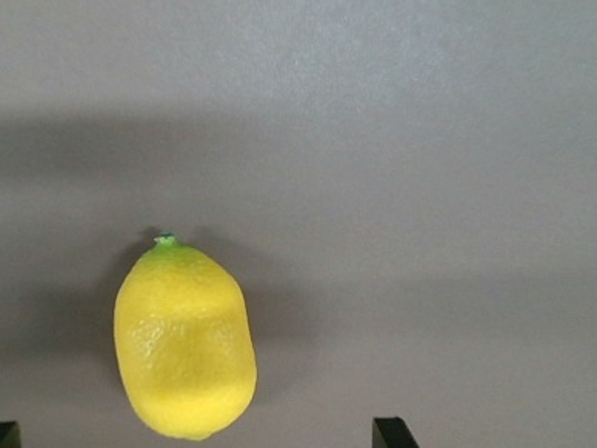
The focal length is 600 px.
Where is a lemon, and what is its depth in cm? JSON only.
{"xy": [183, 350], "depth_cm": 24.3}
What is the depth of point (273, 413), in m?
0.310
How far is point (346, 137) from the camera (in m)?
0.279
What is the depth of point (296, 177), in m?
0.283
